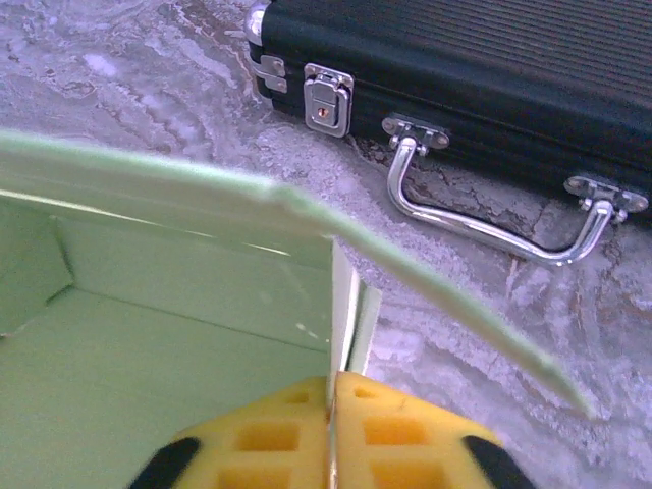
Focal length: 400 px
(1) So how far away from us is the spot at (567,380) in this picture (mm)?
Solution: 174 mm
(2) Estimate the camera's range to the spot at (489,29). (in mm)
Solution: 189 mm
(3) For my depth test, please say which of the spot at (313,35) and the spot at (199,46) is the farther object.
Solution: The spot at (199,46)
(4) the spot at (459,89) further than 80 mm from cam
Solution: Yes
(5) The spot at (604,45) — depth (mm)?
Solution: 181 mm
